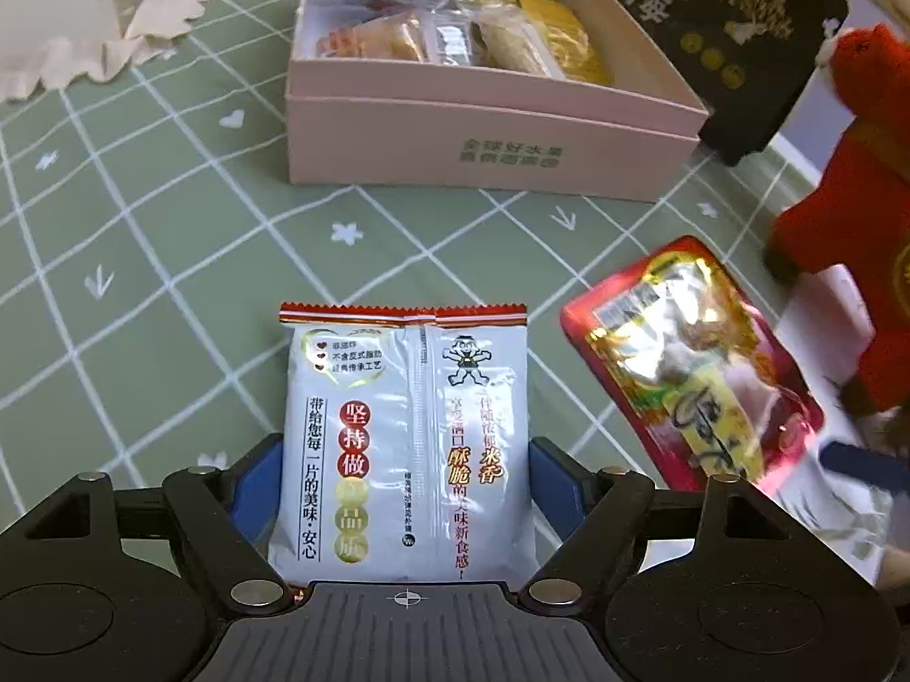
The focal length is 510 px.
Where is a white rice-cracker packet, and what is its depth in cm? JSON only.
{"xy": [404, 436], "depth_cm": 14.1}
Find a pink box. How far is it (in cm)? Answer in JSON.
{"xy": [382, 122], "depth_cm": 19.6}
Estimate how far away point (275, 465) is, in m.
0.130
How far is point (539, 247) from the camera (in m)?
0.223
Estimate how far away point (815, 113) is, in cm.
36.5
